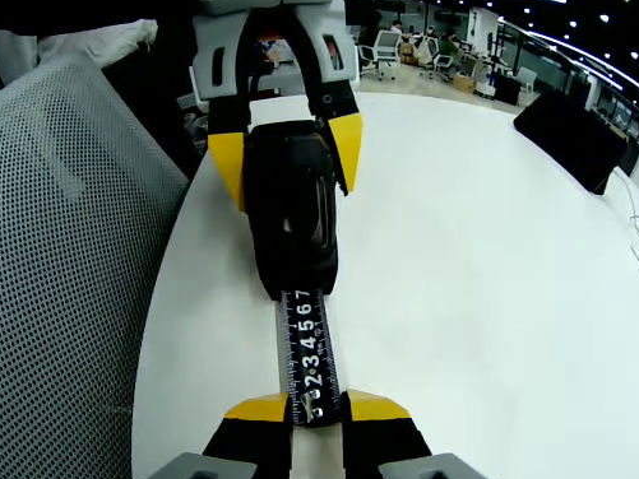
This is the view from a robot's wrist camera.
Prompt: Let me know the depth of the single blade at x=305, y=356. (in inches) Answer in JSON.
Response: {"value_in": 4.8}

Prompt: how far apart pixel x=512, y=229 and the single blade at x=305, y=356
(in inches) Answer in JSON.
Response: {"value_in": 8.2}

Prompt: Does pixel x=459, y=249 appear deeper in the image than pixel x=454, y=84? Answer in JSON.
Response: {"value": false}

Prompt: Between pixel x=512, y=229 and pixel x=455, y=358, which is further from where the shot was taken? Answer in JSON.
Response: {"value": "pixel x=512, y=229"}

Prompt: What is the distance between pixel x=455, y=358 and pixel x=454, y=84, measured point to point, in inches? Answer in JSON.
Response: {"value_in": 190.3}

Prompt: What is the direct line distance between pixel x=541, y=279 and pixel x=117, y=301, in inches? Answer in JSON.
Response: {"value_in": 12.8}

